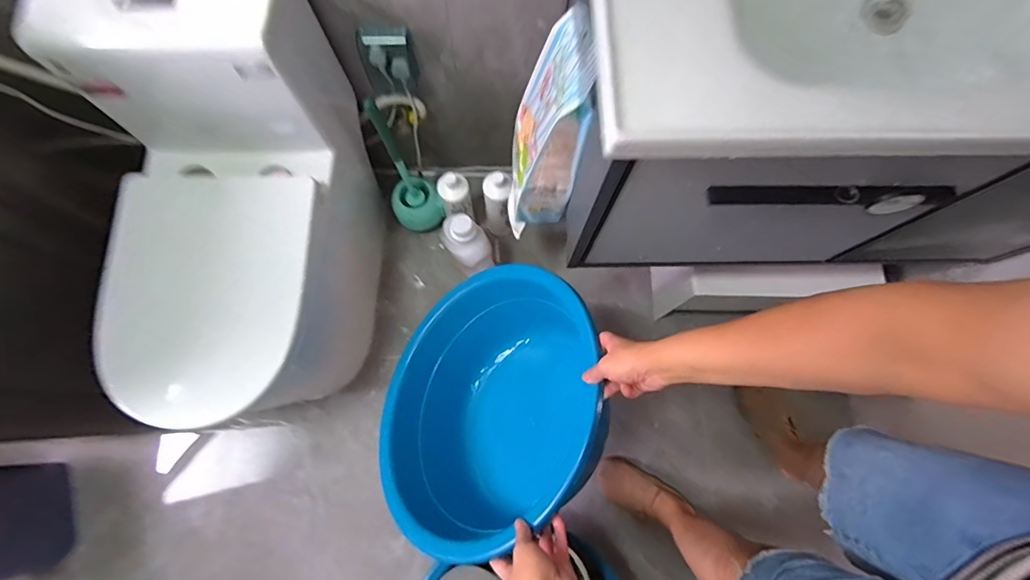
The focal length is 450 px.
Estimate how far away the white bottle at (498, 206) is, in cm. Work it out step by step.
Endpoints: (496, 170), (496, 235)
Physical span ~ 16.7 cm
Span in pixels = 235 - 170 = 65 px
Depth = focal length * physical span / span in pixels = 450 * 16.7 / 65 = 115.6 cm
